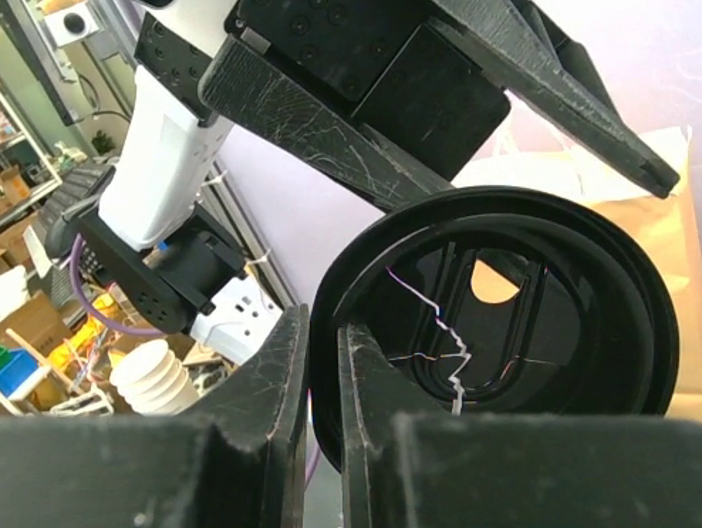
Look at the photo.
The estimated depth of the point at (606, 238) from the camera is 132 mm.
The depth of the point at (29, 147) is 3847 mm.
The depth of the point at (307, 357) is 123 mm.
